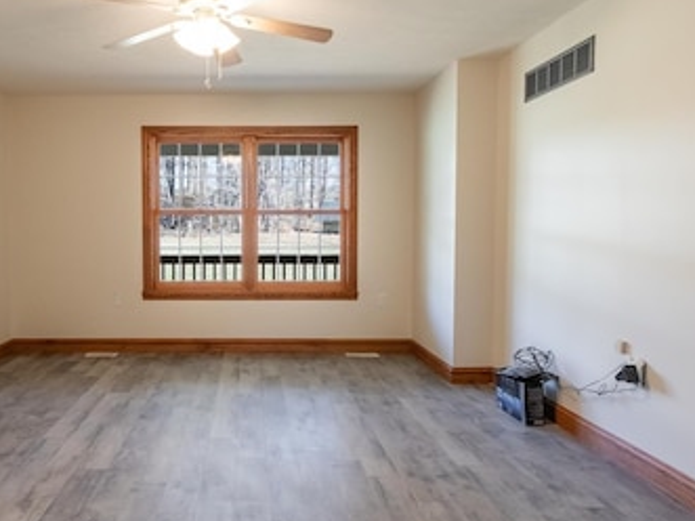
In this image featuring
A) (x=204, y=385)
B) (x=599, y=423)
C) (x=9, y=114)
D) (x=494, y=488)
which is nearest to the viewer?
(x=494, y=488)

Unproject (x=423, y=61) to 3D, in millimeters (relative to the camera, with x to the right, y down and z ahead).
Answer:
(558, -1571, 4846)

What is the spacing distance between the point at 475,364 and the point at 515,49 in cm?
243

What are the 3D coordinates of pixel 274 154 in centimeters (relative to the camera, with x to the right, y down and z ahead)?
(-78, -108, 601)

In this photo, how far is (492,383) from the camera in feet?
16.3

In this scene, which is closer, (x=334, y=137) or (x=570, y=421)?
(x=570, y=421)

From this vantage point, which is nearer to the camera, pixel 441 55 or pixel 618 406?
pixel 618 406

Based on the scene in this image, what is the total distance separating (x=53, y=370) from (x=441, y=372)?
3.33 metres

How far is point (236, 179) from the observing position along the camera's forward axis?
597 centimetres

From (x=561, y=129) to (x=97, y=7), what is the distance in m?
2.95

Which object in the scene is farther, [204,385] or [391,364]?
[391,364]

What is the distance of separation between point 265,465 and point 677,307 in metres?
2.10

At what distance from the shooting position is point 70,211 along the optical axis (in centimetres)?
557

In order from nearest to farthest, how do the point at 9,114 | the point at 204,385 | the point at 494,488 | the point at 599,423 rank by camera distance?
the point at 494,488, the point at 599,423, the point at 204,385, the point at 9,114

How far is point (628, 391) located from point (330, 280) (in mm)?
3224

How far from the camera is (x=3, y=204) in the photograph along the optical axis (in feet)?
17.6

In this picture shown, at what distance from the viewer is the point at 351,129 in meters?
5.96

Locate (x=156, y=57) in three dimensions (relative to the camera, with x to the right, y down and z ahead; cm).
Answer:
(-148, -156, 436)

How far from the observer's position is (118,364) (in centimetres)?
512

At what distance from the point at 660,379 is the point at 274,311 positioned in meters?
3.55

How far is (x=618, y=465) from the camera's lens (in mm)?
3376

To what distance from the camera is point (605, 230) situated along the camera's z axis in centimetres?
355

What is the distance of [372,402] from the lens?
435 cm
